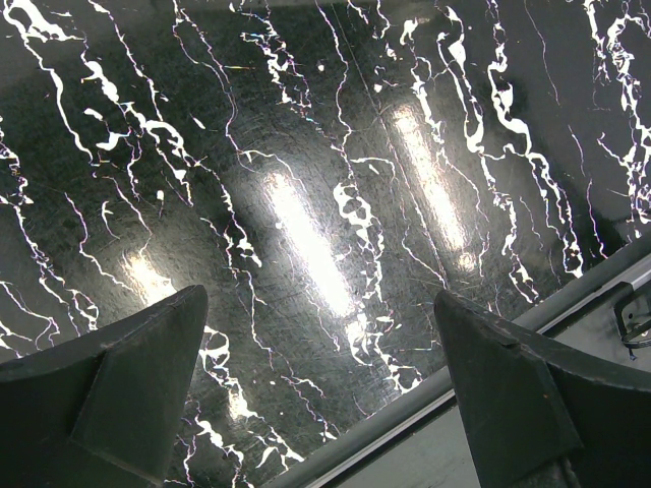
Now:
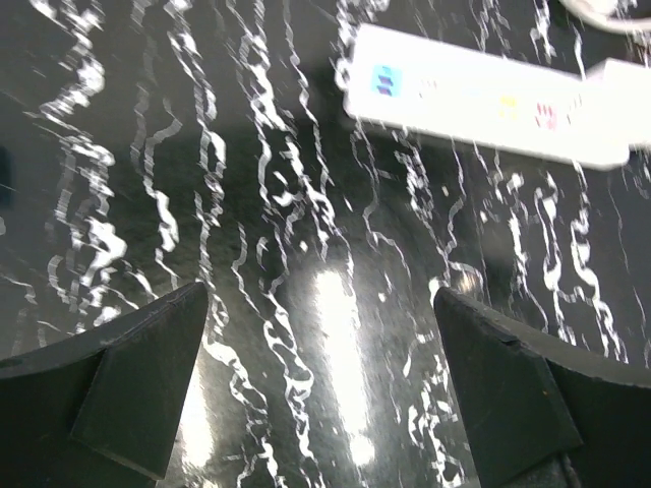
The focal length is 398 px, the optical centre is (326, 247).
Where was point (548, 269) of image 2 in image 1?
[469, 132]
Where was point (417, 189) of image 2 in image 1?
[282, 74]
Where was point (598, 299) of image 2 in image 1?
[531, 150]
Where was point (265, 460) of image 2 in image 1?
[207, 435]
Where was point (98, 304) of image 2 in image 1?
out of view
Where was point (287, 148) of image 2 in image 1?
[84, 69]
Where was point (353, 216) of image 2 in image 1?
[210, 136]
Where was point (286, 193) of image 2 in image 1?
[108, 133]
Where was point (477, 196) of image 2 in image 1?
[362, 60]
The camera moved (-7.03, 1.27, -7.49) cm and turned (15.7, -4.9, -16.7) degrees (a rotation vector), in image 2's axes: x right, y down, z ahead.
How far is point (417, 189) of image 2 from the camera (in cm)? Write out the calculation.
Match in image 1: (282, 74)
Lens distortion: small
Without the rotation = (282, 74) rotated by (-15.7, 4.9, 16.7) degrees = (350, 191)
Disparity in x = 350 − 417 = -67 px
Pixels from centre = 350 − 326 = 24 px
Depth = (focal length × move right − pixels from centre × move ahead) ÷ disparity = (398 × (-7.03) − 24 × (-7.49)) ÷ (-67) = (-2797.94 − (-179.76)) ÷ (-67) = -2618.18 ÷ (-67) = 39.1 cm
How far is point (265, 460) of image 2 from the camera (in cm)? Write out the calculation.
Match in image 1: (207, 435)
Lens distortion: small
Without the rotation = (207, 435) rotated by (-15.7, 4.9, 16.7) degrees = (153, 534)
Disparity in x = 153 − 265 = -112 px
Pixels from centre = 153 − 326 = -173 px
Depth = (focal length × move right − pixels from centre × move ahead) ÷ disparity = (398 × (-7.03) − (-173) × (-7.49)) ÷ (-112) = (-2797.94 − 1295.77) ÷ (-112) = -4093.71 ÷ (-112) = 36.6 cm
